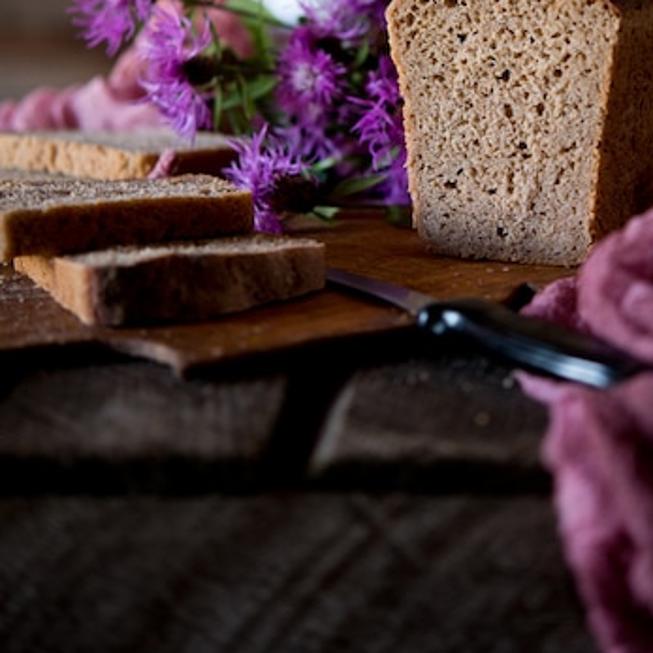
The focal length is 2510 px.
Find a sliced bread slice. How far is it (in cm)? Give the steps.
Pixel: (179, 279)
Opposite edges: (21, 271), (322, 268)
Size in the image = √((322 - 21)² + (271 - 268)²) = 301 px
Actual size ≈ 13.2 cm
Distance from the camera = focal length × actual size / size in the image = 2510 × 13.2 / 301 = 110.1 cm
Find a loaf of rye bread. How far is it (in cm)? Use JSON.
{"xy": [550, 104], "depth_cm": 122.0}
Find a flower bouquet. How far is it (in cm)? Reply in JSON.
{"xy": [266, 70], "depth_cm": 135.5}
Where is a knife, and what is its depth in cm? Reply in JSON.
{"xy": [503, 332], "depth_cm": 102.3}
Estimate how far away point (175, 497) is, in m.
0.989
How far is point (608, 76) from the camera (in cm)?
120.9
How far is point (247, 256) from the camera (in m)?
1.118
